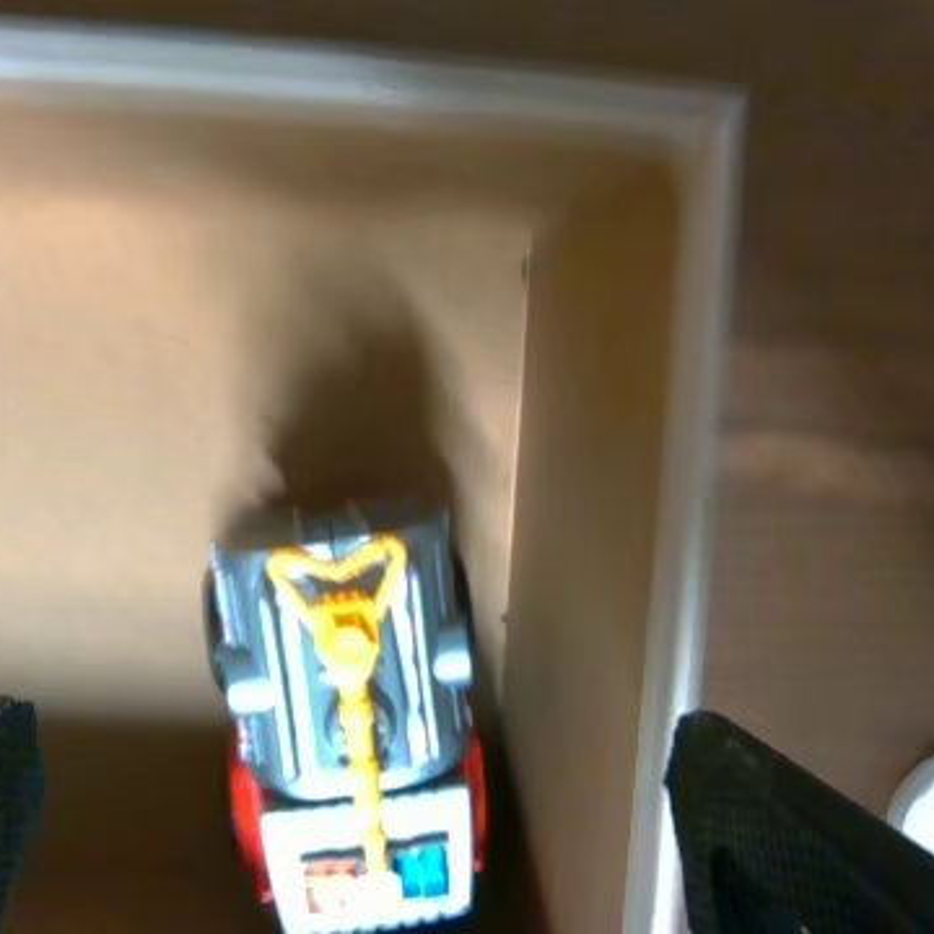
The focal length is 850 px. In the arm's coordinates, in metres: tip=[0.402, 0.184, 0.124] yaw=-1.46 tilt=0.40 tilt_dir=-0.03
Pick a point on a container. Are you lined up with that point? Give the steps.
Container: at (6, 294)
Where the gripper would land: (328, 641)
Offset right in the image ≈ -0.081 m
Offset up in the image ≈ 0.073 m
Image right, in the arm's axes = (cos(yaw), sin(yaw)) = (cos(-1.46), sin(-1.46)) = (0.111, -0.994)
Image up, in the arm's axes = (-sin(yaw), cos(yaw)) = (0.994, 0.111)
Move = offset right × image right + offset up × image up = -0.081 × (0.111, -0.994) + 0.073 × (0.994, 0.111) = (0.064, 0.089) m
New position = tip + move = (0.402, 0.184) + (0.064, 0.089) = (0.466, 0.273) m
Distance to move = √(0.064² + 0.089²) = 0.110 m
Lined up (within 0.02 m)? 0.110 ≥ 0.02, so no
